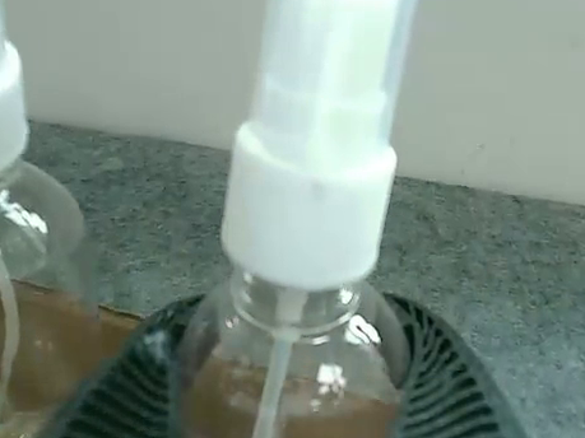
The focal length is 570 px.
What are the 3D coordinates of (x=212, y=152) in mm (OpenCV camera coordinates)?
(-43, -36, 306)

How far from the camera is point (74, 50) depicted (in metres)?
0.292

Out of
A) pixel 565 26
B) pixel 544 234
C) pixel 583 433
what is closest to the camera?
pixel 583 433

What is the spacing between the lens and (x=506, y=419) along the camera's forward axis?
85 mm

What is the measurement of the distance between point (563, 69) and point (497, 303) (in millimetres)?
122

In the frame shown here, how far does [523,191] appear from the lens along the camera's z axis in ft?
1.033

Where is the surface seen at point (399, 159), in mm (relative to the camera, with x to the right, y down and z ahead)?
(59, -32, 311)

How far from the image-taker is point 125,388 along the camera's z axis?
9.3cm

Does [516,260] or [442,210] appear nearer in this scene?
[516,260]

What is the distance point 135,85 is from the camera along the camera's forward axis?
0.300 m

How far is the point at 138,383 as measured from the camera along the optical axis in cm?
9.5

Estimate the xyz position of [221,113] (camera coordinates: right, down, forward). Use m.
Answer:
(-0.038, -0.056, 0.305)

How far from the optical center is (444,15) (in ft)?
0.864

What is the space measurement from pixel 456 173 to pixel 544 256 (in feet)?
0.221

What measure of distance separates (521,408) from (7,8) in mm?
287

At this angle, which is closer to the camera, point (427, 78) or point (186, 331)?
point (186, 331)

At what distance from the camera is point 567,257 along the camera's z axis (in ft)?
0.886

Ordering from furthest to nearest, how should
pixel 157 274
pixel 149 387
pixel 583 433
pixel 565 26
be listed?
pixel 565 26, pixel 157 274, pixel 583 433, pixel 149 387

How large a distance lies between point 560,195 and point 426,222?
0.091m

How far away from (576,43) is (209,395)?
0.249 meters

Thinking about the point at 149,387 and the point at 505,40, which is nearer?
the point at 149,387

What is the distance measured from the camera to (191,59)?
28.8 centimetres

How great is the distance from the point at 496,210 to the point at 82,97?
8.87 inches
